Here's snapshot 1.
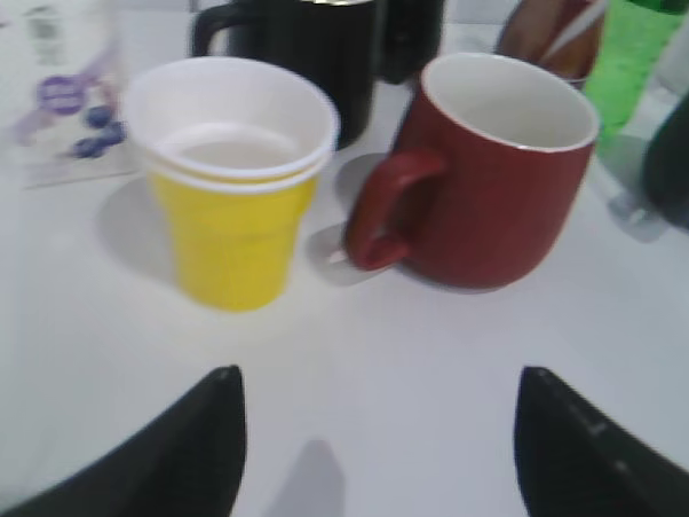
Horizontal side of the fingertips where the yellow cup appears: left
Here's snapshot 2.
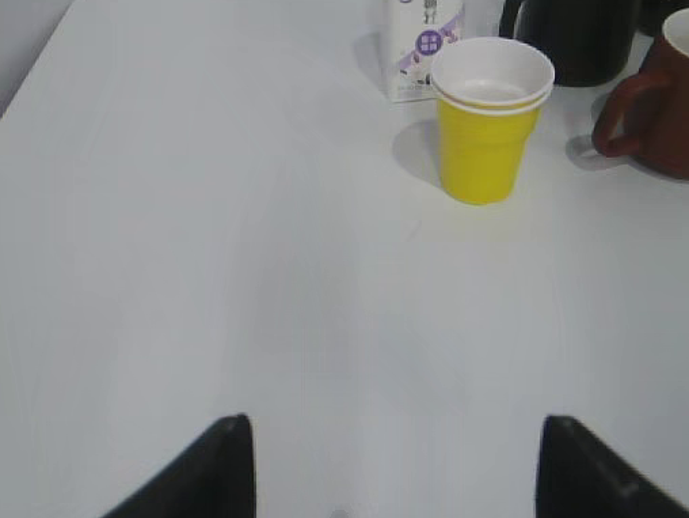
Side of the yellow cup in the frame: right.
